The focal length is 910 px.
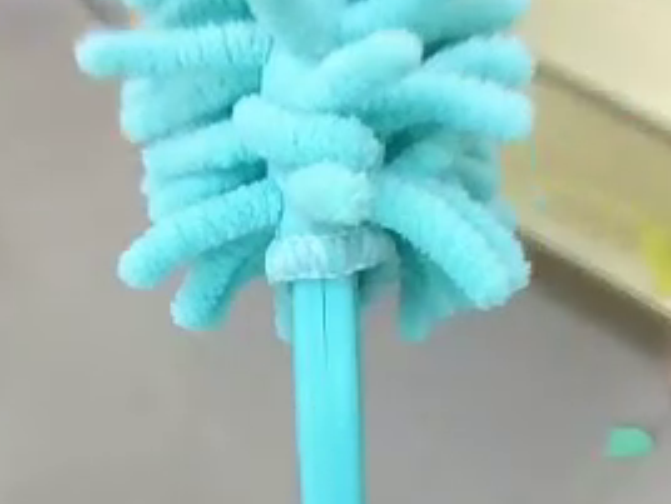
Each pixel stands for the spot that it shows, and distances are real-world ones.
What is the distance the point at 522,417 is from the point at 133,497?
0.927 ft

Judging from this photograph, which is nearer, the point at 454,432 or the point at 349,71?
the point at 349,71

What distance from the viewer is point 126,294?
0.67 meters

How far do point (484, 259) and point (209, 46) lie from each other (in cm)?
4.5

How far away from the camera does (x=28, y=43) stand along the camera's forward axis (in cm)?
77.5

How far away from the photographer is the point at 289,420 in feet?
2.02

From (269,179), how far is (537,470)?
0.49 m

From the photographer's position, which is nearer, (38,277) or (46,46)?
(38,277)

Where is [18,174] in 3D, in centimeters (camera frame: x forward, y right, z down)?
(73.3, -26.6, -7.1)

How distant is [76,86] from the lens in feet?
2.44

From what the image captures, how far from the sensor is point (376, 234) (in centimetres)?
11.8

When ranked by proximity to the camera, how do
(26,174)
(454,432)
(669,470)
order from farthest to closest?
(26,174) > (454,432) > (669,470)

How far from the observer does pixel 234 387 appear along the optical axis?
2.071ft

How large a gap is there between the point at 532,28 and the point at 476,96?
7.00 inches

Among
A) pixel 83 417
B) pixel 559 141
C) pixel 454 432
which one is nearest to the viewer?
pixel 559 141

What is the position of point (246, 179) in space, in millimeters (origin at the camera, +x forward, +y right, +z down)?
(121, -12, -10)

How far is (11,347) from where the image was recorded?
686 mm

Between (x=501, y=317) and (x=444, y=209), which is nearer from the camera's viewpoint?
(x=444, y=209)

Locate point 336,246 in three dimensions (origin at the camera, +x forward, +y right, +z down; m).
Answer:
(0.114, 0.000, -0.001)

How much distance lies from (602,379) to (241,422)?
0.25 m

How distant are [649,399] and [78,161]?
0.48m

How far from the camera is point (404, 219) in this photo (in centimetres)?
11.5

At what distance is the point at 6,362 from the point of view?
68.3 cm
